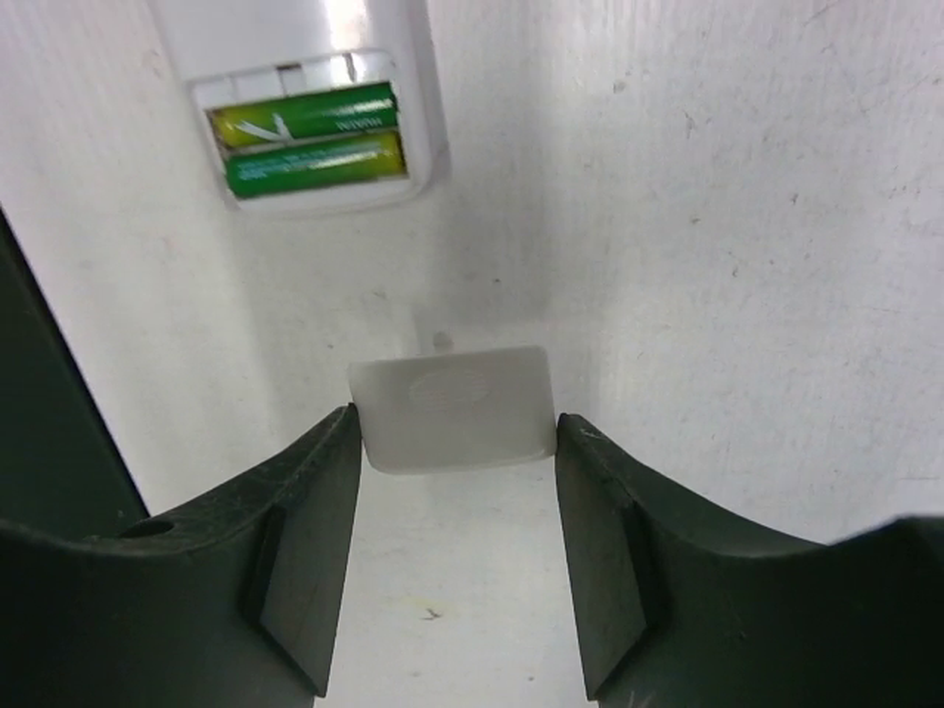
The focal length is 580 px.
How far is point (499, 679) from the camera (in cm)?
26.6
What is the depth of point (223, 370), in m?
0.189
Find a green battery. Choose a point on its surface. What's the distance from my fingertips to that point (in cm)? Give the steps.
Where the fingertips would meet: at (457, 425), depth ≈ 14.9 cm
Green battery: at (359, 109), depth ≈ 13.0 cm
Forward = object depth - fingertip depth = 13.0 - 14.9 = -1.9 cm
Right of the fingertips ≈ -2.2 cm
Down from the fingertips ≈ -7.3 cm
Distance = sqrt(forward^2 + right^2 + down^2) = sqrt((-1.9)^2 + (-2.2)^2 + (-7.3)^2) = 7.9 cm
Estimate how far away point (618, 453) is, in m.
0.111
